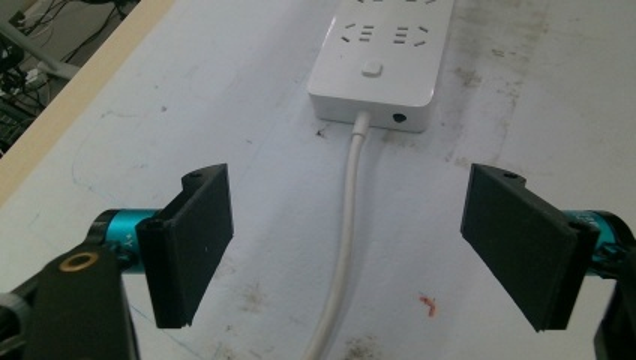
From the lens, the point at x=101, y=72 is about 36 centimeters away.
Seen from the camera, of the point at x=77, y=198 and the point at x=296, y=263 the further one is the point at x=77, y=198.
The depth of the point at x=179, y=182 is 26 centimeters.
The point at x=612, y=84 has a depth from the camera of 21 centimeters.
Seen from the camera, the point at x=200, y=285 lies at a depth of 8 centimeters.
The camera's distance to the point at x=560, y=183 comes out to 19 centimeters.
